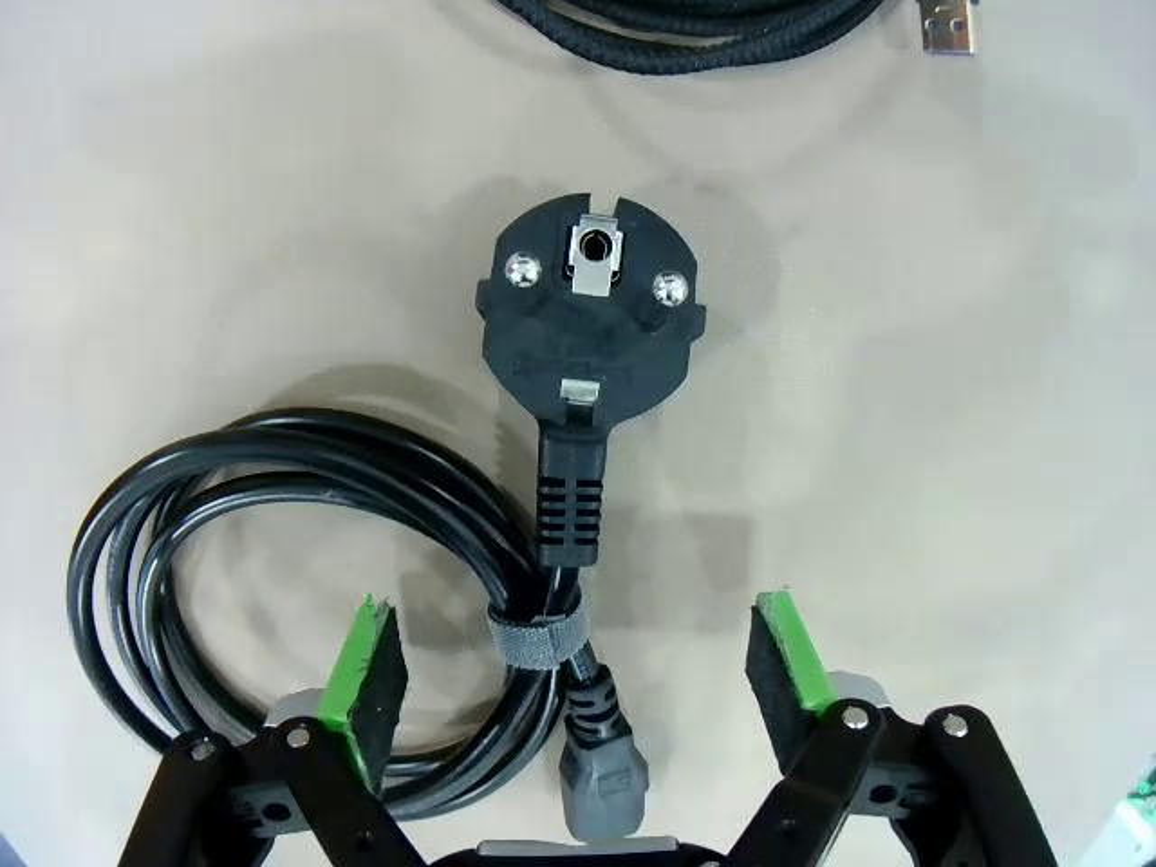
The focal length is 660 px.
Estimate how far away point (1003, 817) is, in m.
0.066
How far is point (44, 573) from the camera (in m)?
0.148
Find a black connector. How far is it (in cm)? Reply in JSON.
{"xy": [591, 315], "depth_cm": 9.8}
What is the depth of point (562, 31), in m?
0.093
